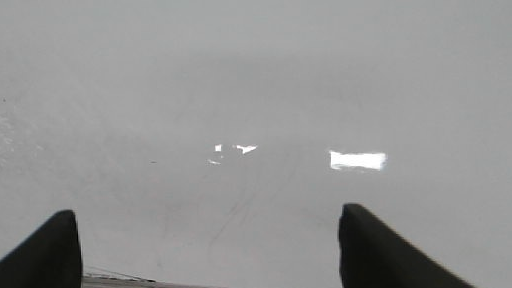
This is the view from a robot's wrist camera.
From the camera's perspective on the wrist, up or down to point at the large glossy white-grey whiteboard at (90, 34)?
=> Shift up.
is the large glossy white-grey whiteboard on the gripper's right side
(Y/N)
=> N
what depth is the large glossy white-grey whiteboard at
=> Close to 29.0 centimetres.
